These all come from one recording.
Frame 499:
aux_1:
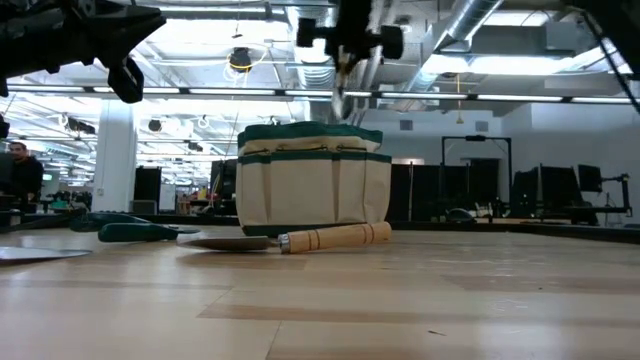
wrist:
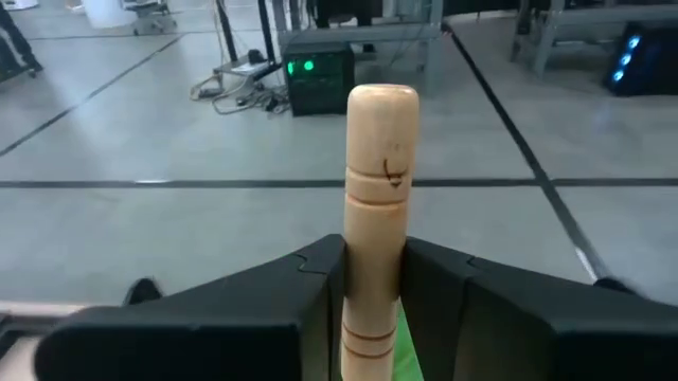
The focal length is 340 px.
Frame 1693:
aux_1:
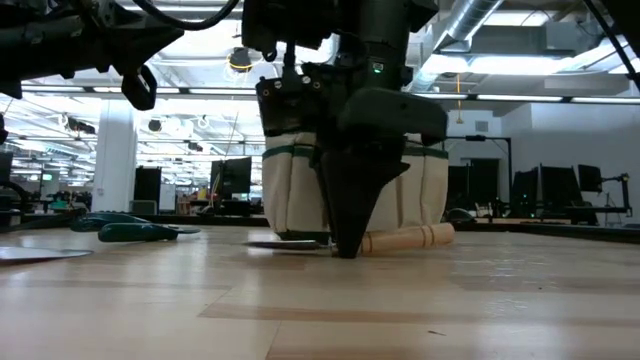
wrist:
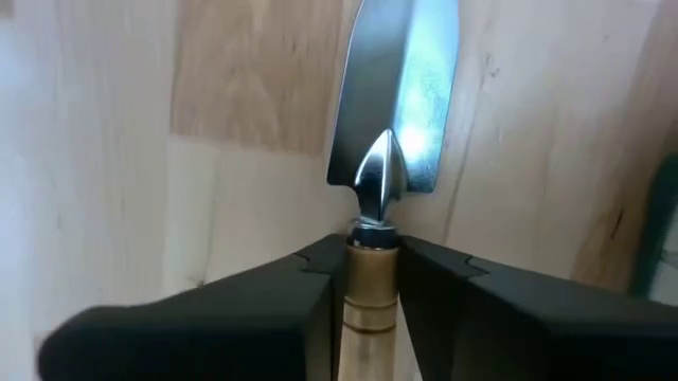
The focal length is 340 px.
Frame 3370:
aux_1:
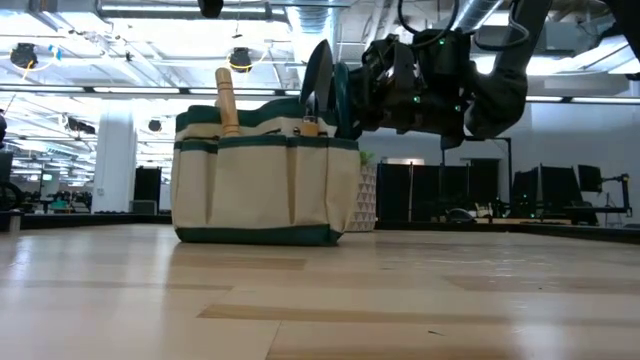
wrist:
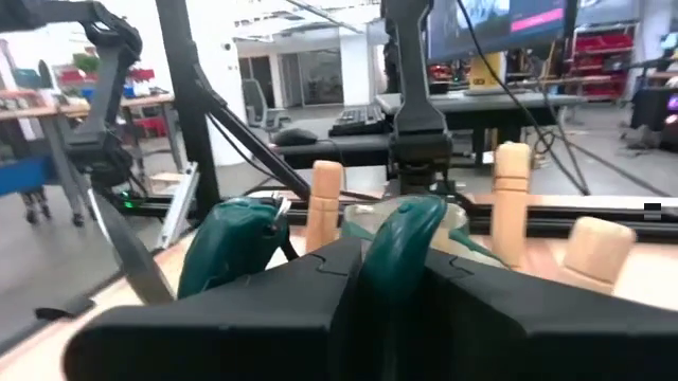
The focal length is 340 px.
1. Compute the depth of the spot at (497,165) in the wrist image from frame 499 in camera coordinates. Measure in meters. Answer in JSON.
{"value_m": 2.06}
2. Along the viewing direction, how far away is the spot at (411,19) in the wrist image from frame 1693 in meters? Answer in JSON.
{"value_m": 0.09}
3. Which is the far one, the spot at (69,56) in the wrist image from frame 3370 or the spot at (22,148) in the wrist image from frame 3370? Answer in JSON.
{"value": "spot at (69,56) in the wrist image from frame 3370"}
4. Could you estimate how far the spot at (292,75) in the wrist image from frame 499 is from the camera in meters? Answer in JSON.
{"value_m": 2.55}
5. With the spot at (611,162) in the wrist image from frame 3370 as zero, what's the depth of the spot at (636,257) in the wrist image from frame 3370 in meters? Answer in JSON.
{"value_m": -3.15}
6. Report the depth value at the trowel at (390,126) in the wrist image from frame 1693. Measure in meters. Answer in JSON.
{"value_m": 0.09}
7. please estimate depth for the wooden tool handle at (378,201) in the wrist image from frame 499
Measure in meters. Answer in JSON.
{"value_m": 0.09}
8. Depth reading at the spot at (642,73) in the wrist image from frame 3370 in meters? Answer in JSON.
{"value_m": 4.13}
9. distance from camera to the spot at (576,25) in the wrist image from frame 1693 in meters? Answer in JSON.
{"value_m": 0.09}
